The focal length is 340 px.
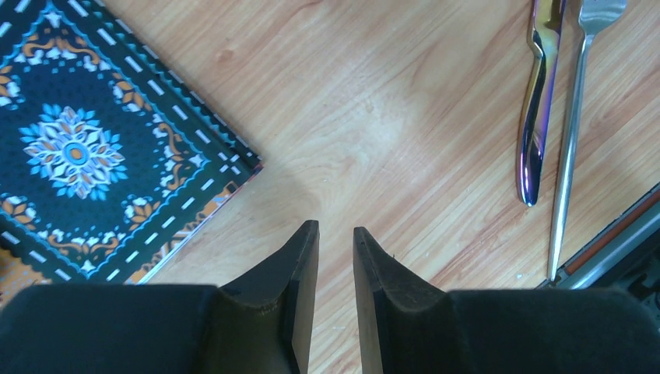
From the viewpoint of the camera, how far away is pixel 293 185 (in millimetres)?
203

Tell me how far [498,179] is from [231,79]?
0.581ft

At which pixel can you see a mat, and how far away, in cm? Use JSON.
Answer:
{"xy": [86, 140], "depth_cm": 17.6}

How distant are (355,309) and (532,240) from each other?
0.136 m

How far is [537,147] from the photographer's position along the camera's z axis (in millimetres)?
214

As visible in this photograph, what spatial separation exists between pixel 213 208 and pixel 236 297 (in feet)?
0.433

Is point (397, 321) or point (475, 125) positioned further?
point (475, 125)

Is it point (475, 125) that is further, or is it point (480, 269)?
point (480, 269)

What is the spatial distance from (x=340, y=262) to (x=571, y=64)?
0.192 meters

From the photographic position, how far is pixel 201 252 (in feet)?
0.671

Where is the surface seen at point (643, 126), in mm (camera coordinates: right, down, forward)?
(211, -44, 228)

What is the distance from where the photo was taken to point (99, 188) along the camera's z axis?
183 millimetres

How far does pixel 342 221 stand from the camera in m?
0.213

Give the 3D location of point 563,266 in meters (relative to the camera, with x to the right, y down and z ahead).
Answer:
(0.170, 0.056, 0.248)

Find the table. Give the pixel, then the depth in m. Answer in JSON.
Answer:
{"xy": [373, 117], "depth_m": 0.199}

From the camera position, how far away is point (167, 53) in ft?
0.572

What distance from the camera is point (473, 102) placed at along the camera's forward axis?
0.676 ft

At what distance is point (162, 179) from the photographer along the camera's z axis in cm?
18.5

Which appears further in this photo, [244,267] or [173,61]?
[244,267]

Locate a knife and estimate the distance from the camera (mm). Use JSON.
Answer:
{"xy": [535, 117], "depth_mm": 209}
